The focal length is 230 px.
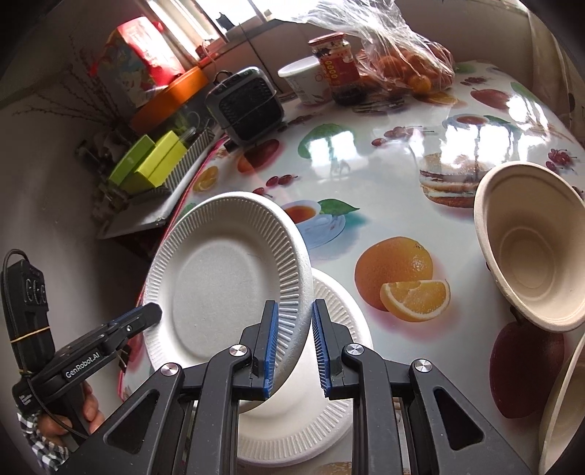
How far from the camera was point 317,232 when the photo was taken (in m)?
0.217

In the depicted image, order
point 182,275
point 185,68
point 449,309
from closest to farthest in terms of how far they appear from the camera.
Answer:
point 449,309 → point 182,275 → point 185,68

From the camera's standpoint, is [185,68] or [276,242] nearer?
[276,242]

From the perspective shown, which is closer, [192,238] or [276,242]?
[276,242]

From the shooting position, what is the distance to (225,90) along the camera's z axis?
0.291 m

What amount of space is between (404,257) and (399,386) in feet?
0.402

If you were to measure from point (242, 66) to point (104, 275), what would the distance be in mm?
1046

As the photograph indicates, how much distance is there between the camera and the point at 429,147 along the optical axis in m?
0.208

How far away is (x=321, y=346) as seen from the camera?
3.32 inches

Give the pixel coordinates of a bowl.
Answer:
(558, 413)

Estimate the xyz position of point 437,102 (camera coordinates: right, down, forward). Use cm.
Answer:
(22.6, -22.8, 24.1)

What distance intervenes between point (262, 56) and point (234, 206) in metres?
0.613

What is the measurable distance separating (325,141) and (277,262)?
226 millimetres

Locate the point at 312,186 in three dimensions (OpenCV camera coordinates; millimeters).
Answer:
(23, -72, 254)

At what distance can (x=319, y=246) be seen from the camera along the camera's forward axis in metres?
0.208

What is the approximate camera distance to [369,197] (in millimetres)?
210

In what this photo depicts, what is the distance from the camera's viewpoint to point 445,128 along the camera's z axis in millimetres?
210

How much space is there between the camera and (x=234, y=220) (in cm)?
17.2
